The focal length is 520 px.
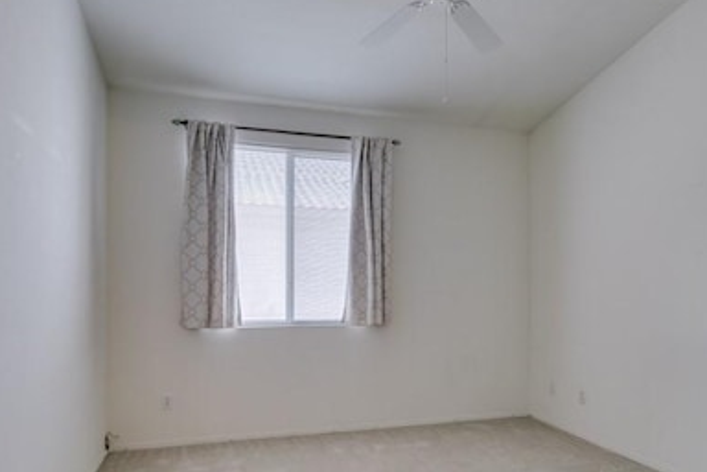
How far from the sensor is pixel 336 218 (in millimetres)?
4542

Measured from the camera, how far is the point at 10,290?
2.07 m

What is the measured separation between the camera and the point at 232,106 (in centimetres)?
441

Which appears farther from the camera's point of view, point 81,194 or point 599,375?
point 599,375

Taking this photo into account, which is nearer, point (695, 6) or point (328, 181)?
point (695, 6)

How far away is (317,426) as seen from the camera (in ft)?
14.2

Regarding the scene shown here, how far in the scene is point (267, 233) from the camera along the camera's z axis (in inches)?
173

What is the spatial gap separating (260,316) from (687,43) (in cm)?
365

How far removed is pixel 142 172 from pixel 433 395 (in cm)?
308

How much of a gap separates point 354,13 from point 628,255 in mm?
2548

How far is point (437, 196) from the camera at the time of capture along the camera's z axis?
4.82 meters

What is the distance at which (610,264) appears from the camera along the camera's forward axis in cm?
388

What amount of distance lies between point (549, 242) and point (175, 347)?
10.9 feet

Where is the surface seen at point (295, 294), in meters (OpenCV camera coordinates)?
(-0.47, 0.50, 4.42)

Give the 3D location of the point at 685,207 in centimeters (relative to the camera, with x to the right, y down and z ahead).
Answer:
(217, -18, 324)

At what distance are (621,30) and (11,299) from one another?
3897mm

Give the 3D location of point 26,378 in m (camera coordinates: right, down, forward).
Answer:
(-1.33, 0.60, 2.21)

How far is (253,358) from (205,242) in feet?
3.31

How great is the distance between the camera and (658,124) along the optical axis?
352 cm

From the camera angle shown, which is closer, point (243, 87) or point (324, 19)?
point (324, 19)

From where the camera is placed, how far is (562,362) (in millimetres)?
4379
